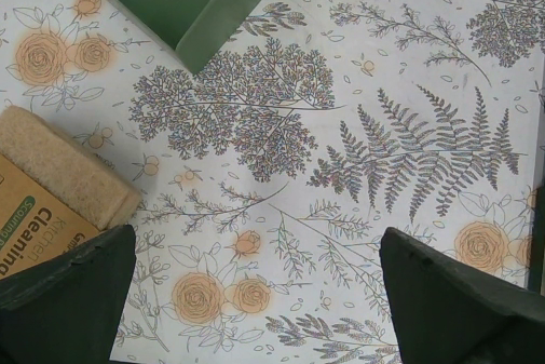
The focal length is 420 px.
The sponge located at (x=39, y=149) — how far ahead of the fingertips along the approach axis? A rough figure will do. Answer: Approx. 4 inches
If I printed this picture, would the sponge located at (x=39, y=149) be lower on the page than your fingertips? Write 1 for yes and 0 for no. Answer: 0
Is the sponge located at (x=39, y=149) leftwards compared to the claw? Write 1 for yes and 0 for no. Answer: 1
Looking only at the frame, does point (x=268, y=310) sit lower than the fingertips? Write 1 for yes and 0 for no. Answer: 1
